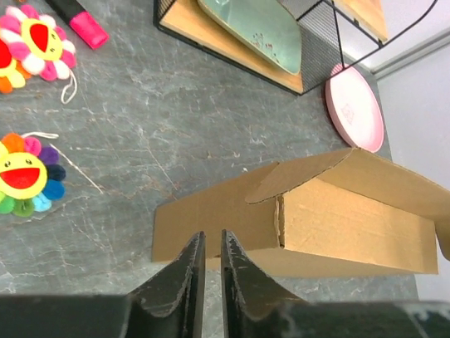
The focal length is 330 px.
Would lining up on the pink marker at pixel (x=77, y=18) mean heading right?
No.
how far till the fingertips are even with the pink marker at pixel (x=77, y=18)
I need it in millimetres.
283
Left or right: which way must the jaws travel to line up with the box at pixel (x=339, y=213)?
right
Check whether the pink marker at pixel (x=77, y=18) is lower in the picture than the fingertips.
No.
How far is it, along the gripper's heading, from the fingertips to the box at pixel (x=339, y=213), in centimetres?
7.6
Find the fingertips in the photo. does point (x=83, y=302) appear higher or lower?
Lower.
